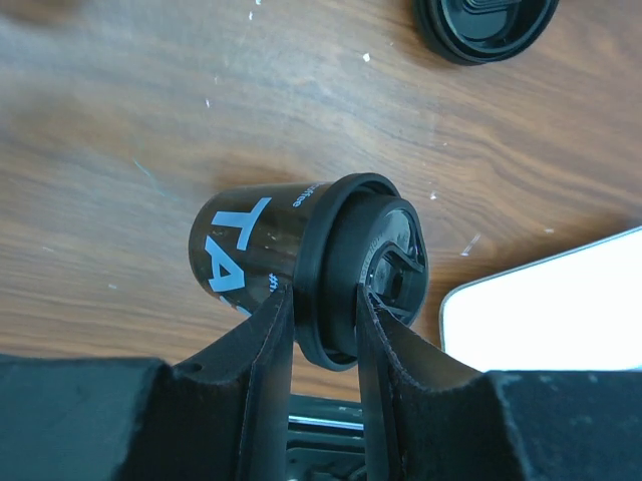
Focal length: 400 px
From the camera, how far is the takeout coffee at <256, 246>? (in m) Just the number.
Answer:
0.167
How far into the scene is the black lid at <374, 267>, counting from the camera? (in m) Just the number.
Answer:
0.154
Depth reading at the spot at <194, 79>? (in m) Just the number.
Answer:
0.265
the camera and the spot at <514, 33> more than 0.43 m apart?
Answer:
No
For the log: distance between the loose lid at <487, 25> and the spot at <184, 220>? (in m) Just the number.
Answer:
0.254
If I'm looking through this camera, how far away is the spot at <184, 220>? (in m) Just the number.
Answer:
0.291
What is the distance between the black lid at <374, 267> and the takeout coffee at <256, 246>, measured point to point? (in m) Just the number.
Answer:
0.051
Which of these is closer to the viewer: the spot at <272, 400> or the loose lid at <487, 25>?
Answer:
spot at <272, 400>
